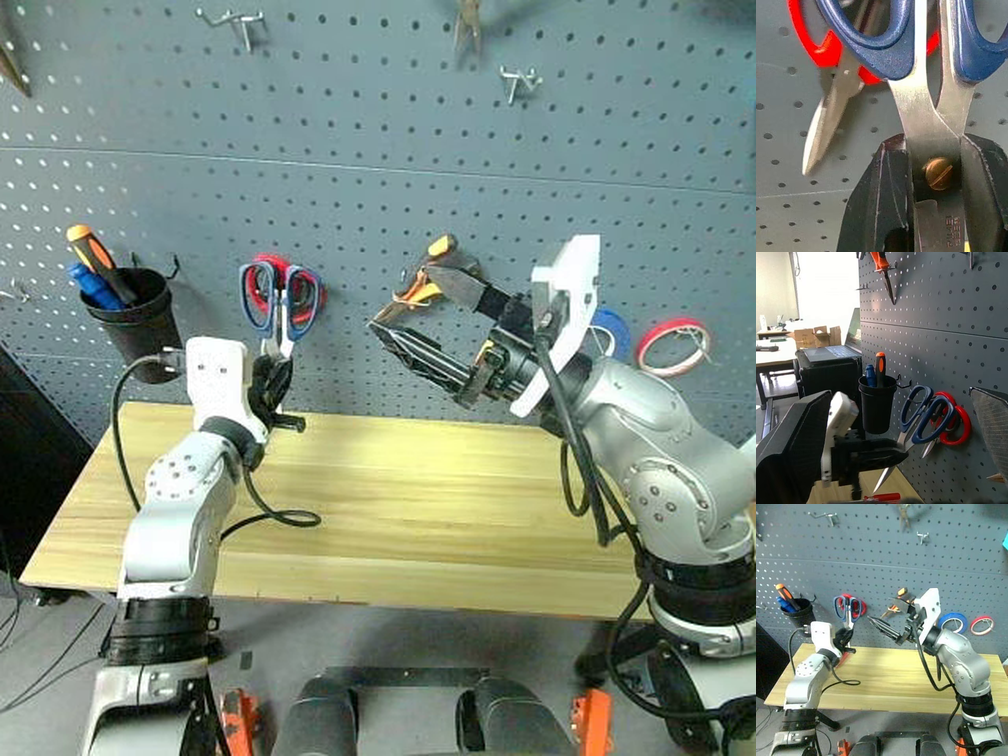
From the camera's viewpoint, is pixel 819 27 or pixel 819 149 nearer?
pixel 819 27

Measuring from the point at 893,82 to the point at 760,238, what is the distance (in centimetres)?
25.2

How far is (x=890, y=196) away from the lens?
2.81 inches

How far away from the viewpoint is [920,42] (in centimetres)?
8.8

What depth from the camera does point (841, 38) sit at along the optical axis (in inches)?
3.28

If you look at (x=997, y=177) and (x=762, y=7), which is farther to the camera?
(x=762, y=7)

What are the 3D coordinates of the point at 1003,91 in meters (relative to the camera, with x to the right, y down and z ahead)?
(0.083, -0.024, 0.206)

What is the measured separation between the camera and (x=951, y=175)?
0.320ft

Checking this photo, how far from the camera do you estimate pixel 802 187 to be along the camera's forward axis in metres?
0.249

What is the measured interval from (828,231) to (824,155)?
9.2 cm

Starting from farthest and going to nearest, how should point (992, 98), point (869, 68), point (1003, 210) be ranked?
point (992, 98)
point (869, 68)
point (1003, 210)

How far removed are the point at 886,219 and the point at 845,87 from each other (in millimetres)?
126

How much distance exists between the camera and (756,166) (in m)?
0.233

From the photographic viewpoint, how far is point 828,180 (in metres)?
0.245

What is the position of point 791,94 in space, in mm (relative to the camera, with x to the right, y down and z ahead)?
(-55, -20, 197)

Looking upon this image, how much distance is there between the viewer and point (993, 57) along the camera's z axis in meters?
0.091

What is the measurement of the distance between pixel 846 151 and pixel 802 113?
0.141 feet

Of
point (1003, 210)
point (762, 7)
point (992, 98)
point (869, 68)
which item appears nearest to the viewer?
point (1003, 210)

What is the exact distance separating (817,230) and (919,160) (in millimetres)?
215

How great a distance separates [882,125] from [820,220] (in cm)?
11.7

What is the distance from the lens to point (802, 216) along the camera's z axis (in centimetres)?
27.0

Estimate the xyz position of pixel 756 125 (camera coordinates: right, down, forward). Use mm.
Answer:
(-81, -1, 211)
